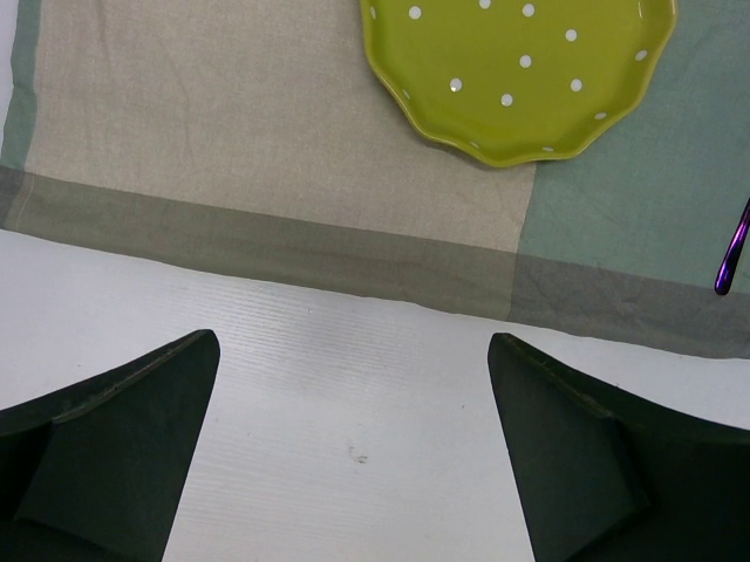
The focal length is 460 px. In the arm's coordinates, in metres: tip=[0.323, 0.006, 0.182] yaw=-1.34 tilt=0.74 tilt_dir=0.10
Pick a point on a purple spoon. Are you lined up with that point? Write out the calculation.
Purple spoon: pixel (735, 248)
Spot straight below the gripper: (335, 278)
Offset right in the picture ≈ 0.289 m
Offset up in the picture ≈ 0.020 m
Picture right, in the arm's axes = (cos(yaw), sin(yaw)) = (cos(-1.34), sin(-1.34)) = (0.229, -0.973)
Picture up, in the arm's axes = (-sin(yaw), cos(yaw)) = (0.973, 0.229)
Move = offset right * picture right + offset up * picture up = 0.289 * (0.229, -0.973) + 0.020 * (0.973, 0.229) = (0.086, -0.277) m
Goal = tip + move = (0.323, 0.006) + (0.086, -0.277) = (0.409, -0.271) m
Distance to move = sqrt(0.086^2 + (-0.277)^2) = 0.290 m
Lined up (within 0.02 m)? 0.290 >= 0.02, so no
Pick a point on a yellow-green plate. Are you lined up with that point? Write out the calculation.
Yellow-green plate: pixel (522, 76)
Spot straight below the gripper: (335, 278)
Offset right in the picture ≈ 0.119 m
Offset up in the picture ≈ 0.130 m
Picture right, in the arm's axes = (cos(yaw), sin(yaw)) = (cos(-1.34), sin(-1.34)) = (0.229, -0.973)
Picture up, in the arm's axes = (-sin(yaw), cos(yaw)) = (0.973, 0.229)
Move = offset right * picture right + offset up * picture up = 0.119 * (0.229, -0.973) + 0.130 * (0.973, 0.229) = (0.154, -0.086) m
Goal = tip + move = (0.323, 0.006) + (0.154, -0.086) = (0.477, -0.080) m
Distance to move = sqrt(0.154^2 + (-0.086)^2) = 0.176 m
Lined up (within 0.02 m)? 0.176 >= 0.02, so no
